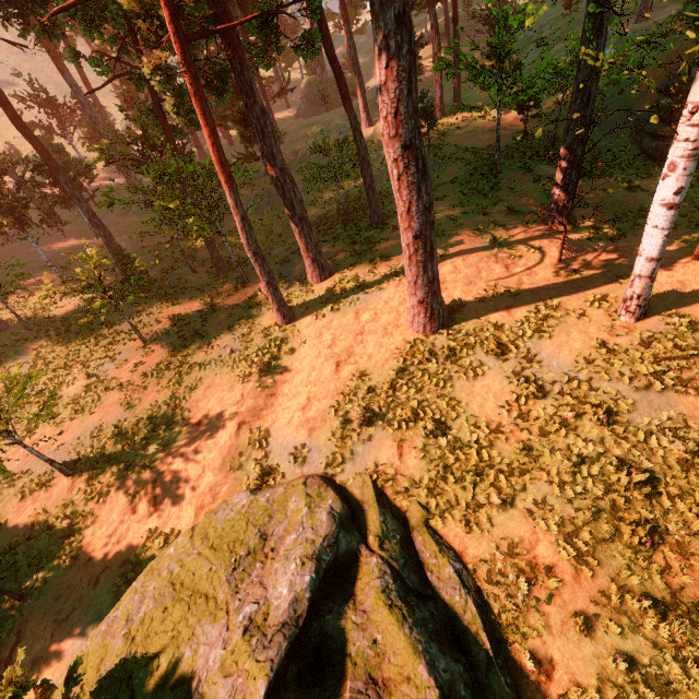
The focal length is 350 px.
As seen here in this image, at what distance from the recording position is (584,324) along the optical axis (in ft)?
37.9

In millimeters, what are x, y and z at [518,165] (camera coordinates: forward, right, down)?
(20922, 10101, -11017)

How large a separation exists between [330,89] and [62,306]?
4439 centimetres

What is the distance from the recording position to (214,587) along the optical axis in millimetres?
7398

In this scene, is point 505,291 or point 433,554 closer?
point 433,554

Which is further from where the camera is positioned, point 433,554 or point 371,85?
point 371,85

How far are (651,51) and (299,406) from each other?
2947 centimetres

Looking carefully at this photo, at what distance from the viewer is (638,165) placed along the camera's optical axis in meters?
19.3

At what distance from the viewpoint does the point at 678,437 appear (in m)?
8.73

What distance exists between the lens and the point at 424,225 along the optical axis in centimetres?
1047

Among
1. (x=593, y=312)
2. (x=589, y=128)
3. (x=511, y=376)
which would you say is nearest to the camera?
(x=511, y=376)

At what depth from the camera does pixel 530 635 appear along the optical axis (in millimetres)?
6621

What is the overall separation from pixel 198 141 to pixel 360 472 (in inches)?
1965

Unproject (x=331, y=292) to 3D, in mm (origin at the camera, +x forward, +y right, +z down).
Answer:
(16891, -871, -2771)

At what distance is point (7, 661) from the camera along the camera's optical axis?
373 inches

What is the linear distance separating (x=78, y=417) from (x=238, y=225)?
11.2 metres

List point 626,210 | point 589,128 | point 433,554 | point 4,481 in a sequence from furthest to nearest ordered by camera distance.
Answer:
1. point 626,210
2. point 4,481
3. point 589,128
4. point 433,554

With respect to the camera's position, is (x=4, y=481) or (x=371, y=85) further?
(x=371, y=85)

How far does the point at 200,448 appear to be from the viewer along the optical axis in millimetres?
12648

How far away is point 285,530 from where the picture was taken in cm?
848

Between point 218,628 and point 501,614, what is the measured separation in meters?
5.47

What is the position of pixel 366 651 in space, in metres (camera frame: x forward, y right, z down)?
(5.93, 0.29, 5.12)

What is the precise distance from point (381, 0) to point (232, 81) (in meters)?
28.0
